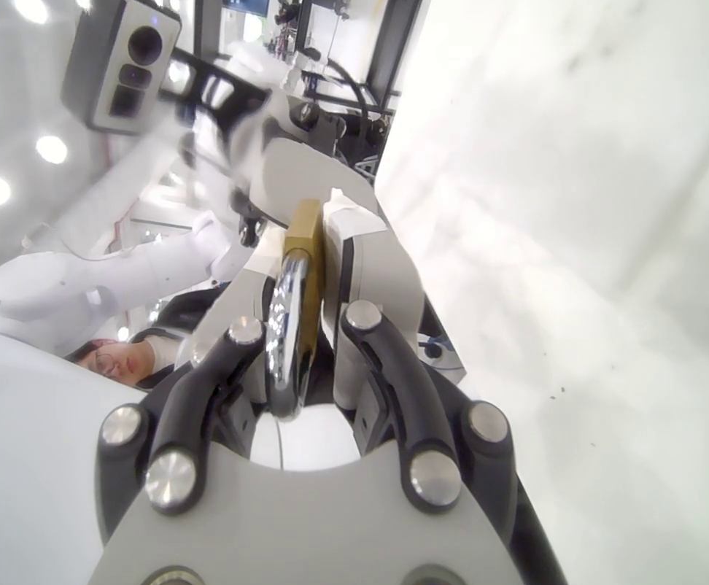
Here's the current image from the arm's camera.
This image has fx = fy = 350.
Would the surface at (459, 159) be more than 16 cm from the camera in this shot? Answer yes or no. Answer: yes
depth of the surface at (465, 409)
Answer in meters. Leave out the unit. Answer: 0.083
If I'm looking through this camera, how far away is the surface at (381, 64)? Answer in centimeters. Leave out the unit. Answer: 123.2
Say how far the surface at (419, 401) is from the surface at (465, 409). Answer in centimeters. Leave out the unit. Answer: 1.3
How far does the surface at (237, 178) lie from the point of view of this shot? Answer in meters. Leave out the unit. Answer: 0.194
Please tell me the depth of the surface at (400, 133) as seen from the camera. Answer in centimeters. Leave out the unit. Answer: 51.4
